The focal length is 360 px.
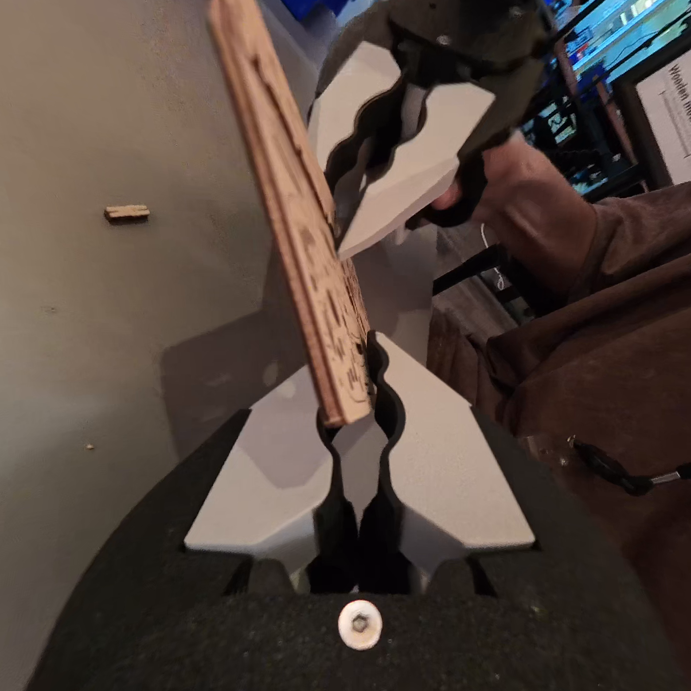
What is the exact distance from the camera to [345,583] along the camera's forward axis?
6.02 inches

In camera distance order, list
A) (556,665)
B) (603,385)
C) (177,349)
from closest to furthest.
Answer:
(556,665) < (177,349) < (603,385)

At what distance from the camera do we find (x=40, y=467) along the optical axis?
106mm

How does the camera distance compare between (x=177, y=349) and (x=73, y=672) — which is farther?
(x=177, y=349)

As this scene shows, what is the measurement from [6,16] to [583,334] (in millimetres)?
392

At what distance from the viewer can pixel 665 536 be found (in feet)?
0.653

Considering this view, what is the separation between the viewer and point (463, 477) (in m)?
0.073

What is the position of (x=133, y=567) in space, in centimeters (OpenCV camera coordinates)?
(-3.5, 3.8, 5.9)

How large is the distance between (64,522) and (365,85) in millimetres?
198

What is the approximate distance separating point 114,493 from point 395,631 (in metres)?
0.106

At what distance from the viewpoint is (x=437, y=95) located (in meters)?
0.166

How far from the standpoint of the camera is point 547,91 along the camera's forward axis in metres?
2.906

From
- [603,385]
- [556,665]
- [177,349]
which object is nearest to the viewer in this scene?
[556,665]

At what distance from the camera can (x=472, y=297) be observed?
2.029m

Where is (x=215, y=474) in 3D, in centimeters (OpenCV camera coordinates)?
(-2.8, 2.8, 7.6)

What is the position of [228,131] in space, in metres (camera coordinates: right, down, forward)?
(-0.063, -0.115, 0.212)

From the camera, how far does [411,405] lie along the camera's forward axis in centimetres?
9.6

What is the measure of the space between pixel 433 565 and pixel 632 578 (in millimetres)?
33

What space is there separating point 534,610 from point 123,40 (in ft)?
0.853

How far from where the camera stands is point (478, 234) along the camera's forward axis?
2484 millimetres

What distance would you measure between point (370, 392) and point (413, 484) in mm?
39

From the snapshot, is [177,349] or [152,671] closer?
[152,671]

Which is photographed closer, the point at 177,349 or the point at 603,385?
the point at 177,349
